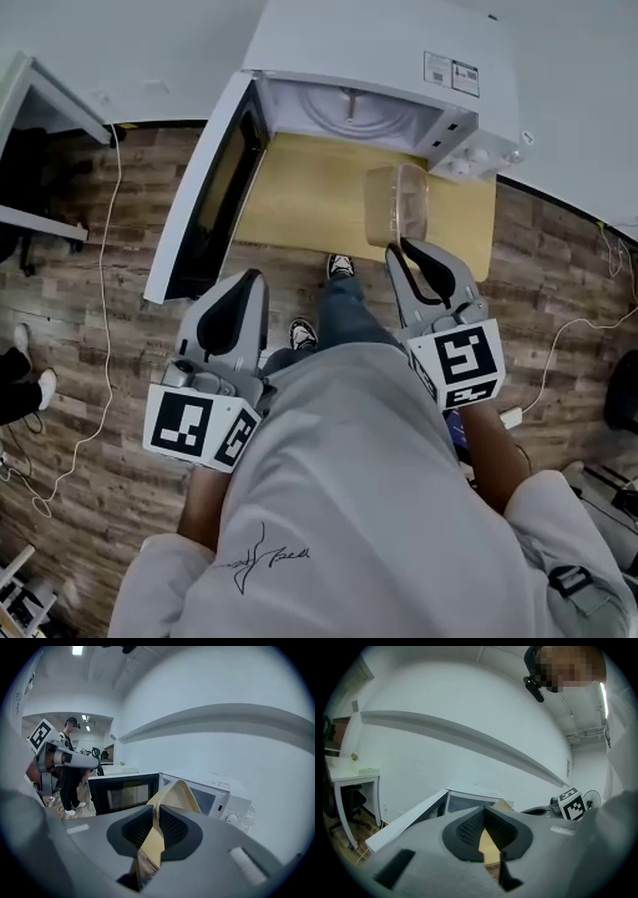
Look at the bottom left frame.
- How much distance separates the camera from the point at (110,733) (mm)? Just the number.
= 2084
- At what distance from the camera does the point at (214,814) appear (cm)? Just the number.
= 22.1
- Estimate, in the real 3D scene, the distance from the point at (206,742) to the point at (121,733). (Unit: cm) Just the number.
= 200.8
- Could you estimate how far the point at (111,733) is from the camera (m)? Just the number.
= 1.989
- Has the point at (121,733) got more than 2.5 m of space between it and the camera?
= nope
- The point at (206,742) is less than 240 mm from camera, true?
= nope
